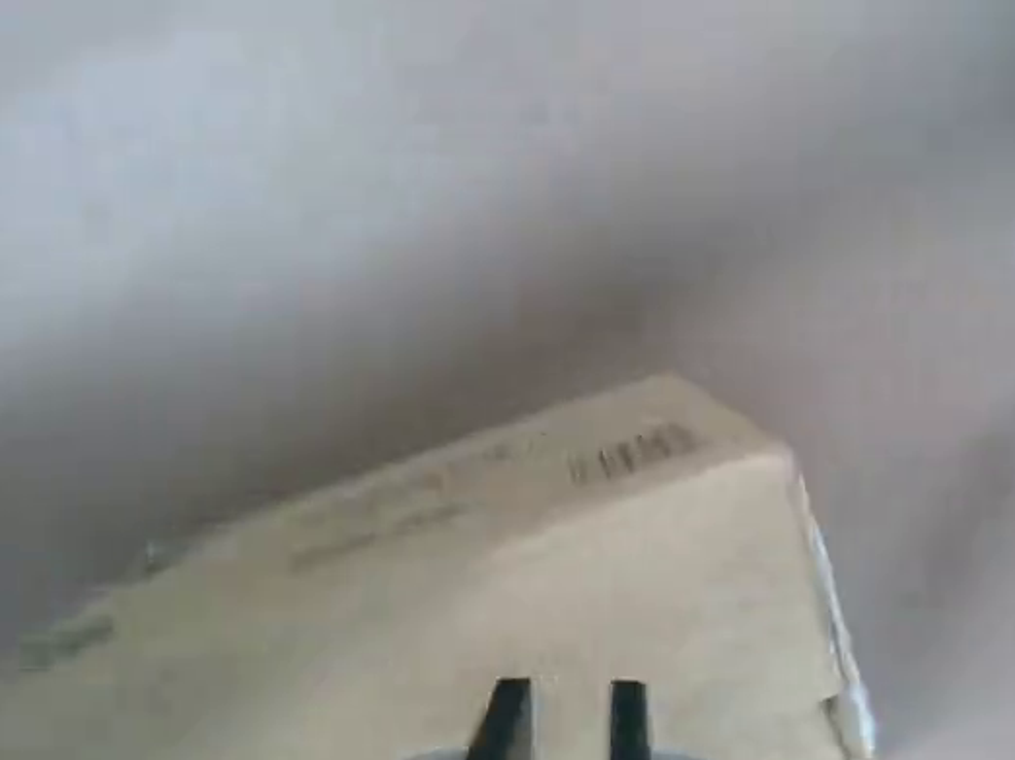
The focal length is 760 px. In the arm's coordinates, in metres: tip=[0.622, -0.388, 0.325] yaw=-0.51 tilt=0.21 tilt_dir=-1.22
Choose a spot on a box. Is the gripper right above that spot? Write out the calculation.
Box: pixel (572, 564)
Where the gripper would land: (540, 519)
Gap right in the picture ~ 0.010 m
Gap up in the picture ~ -0.014 m
Picture right, in the arm's axes = (cos(yaw), sin(yaw)) = (cos(-0.51), sin(-0.51)) = (0.873, -0.488)
Picture up, in the arm's axes = (-sin(yaw), cos(yaw)) = (0.488, 0.873)
Move = gap right * picture right + gap up * picture up = 0.010 * (0.873, -0.488) + (-0.014) * (0.488, 0.873) = (0.002, -0.017) m
Target = tip + move = (0.622, -0.388) + (0.002, -0.017) = (0.624, -0.405) m
Distance to move = sqrt(0.002**2 + (-0.017)**2) = 0.017 m
Lined up (within 0.02 m)? 0.017 < 0.02, so yes
